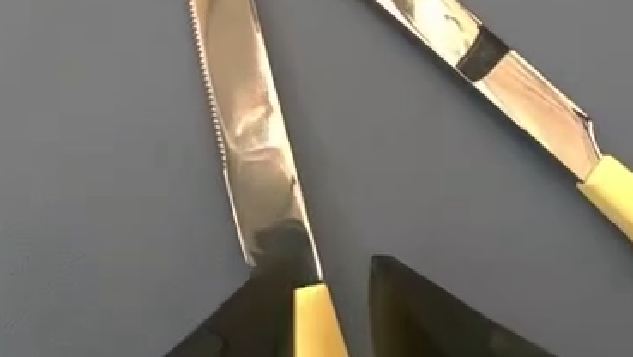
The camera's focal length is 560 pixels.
How far is the yellow-handled knife at (242, 160) to point (12, 30)?

about 0.062 meters

Roughly how far is point (532, 114) from point (170, 23) in the actual scene?

about 0.087 meters

What is the depth value of the yellow-handled knife at (242, 160)?

about 0.121 meters

